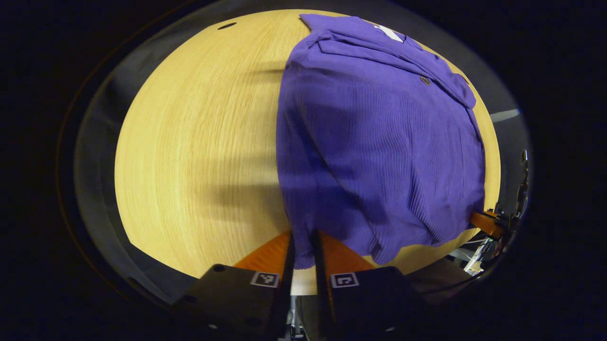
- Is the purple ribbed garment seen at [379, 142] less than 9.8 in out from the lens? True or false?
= True.
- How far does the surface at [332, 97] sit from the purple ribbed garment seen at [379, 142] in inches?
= 2.8
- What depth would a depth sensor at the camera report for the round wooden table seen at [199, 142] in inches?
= 5.4
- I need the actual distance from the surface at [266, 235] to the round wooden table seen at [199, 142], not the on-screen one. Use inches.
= 5.4
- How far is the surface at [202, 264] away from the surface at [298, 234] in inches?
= 6.2
